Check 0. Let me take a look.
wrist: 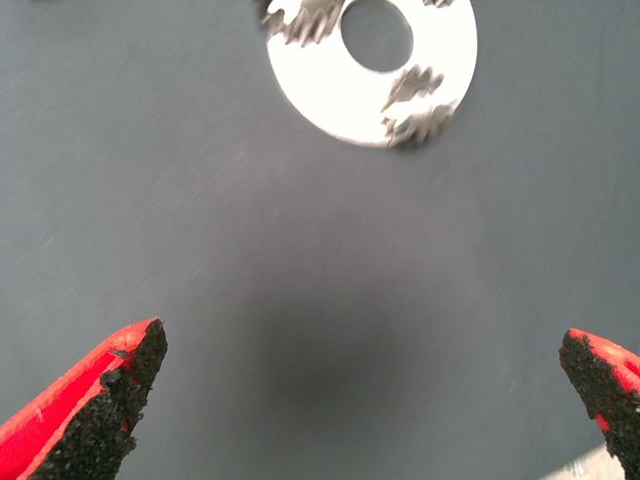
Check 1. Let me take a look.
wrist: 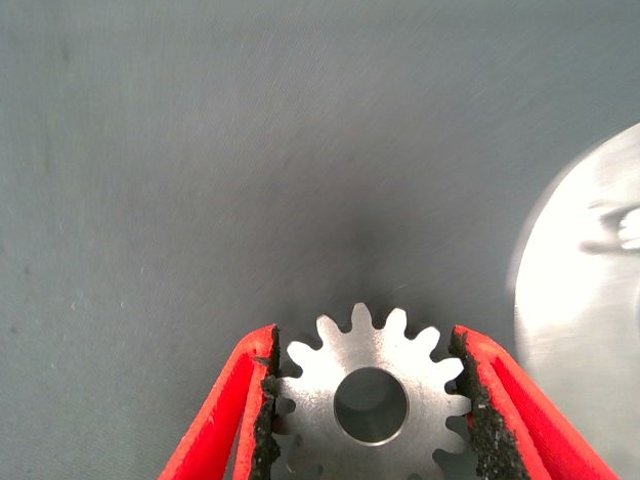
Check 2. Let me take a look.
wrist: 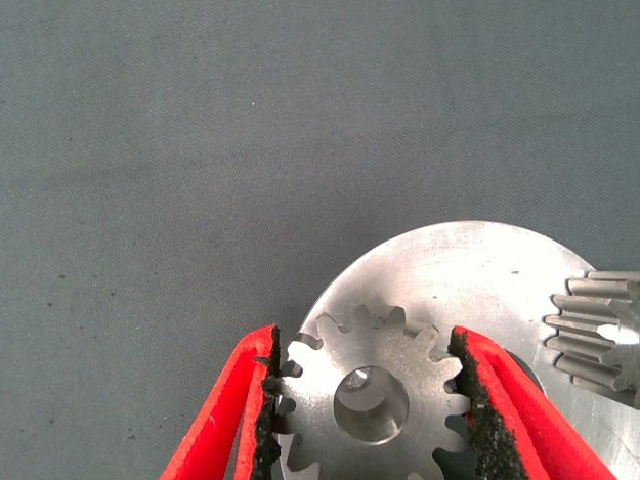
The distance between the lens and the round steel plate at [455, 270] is one hundred forty-three millimetres.
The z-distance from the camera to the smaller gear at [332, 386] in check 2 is seventy-nine millimetres.
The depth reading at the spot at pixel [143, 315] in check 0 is two hundred thirty-six millimetres.
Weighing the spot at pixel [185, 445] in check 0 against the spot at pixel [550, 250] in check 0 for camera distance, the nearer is the spot at pixel [185, 445] in check 0.
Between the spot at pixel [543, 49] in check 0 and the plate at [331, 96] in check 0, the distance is one hundred seventy-one millimetres.
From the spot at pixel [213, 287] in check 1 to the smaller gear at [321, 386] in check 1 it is sixty-five millimetres.
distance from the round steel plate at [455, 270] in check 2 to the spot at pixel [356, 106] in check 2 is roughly seventy-two millimetres
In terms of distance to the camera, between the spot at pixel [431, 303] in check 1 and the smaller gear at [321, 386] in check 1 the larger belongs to the spot at pixel [431, 303] in check 1.
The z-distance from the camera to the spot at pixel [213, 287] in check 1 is one hundred thirty-two millimetres.
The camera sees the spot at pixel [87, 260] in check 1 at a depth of one hundred twenty-nine millimetres.
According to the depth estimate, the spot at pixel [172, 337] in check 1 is one hundred thirty-one millimetres from the camera.
